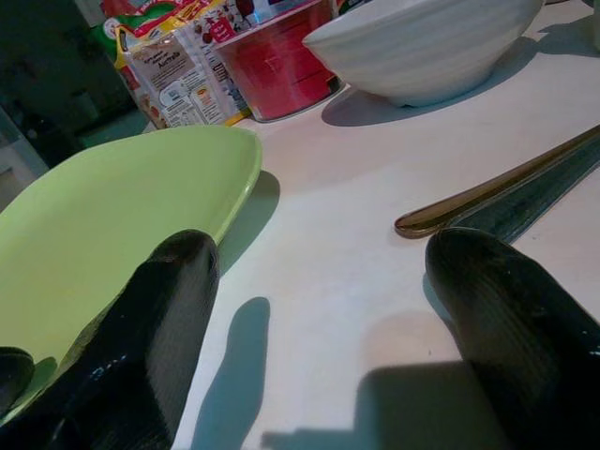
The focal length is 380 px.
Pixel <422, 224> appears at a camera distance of 5 in.
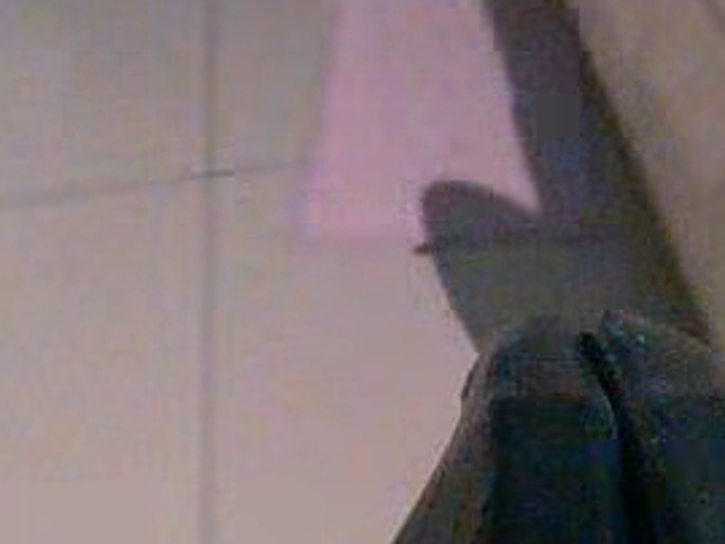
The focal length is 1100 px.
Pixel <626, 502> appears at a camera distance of 3 in.
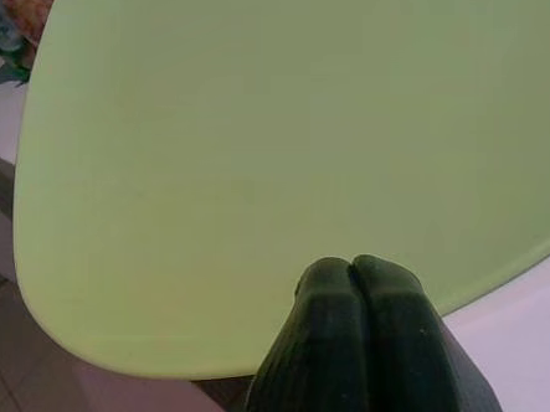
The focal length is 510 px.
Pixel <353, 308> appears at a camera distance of 3 in.
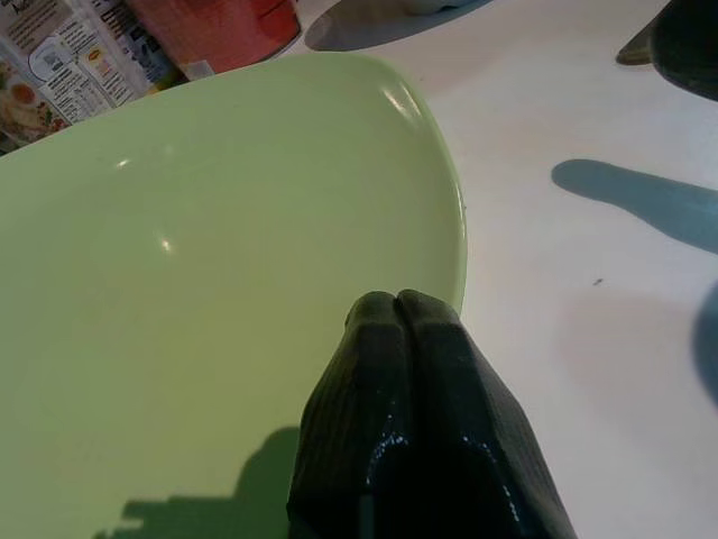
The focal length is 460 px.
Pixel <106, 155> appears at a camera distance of 8 in.
